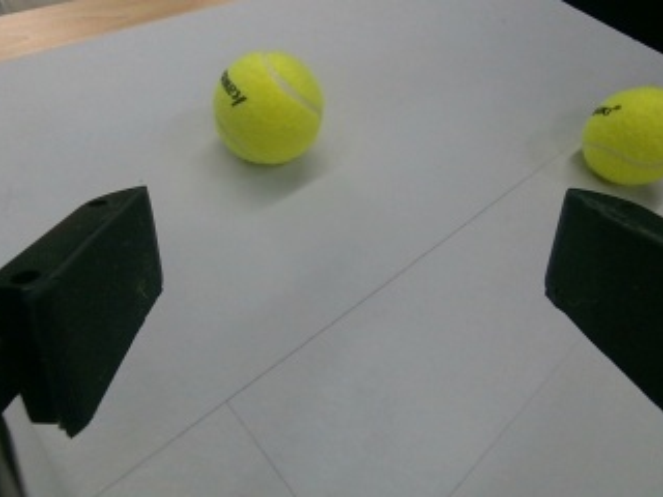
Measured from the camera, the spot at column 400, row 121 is 340 millimeters away.
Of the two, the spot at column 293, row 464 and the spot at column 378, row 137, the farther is the spot at column 378, row 137.
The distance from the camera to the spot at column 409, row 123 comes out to 339 millimeters.
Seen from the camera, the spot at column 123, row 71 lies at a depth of 327 millimeters.
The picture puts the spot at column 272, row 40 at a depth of 378 millimeters.
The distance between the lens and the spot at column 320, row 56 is 374 millimeters.
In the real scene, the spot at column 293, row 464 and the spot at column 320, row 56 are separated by 313 millimeters, point to point.
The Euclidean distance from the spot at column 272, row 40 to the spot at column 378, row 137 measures 139 millimeters.
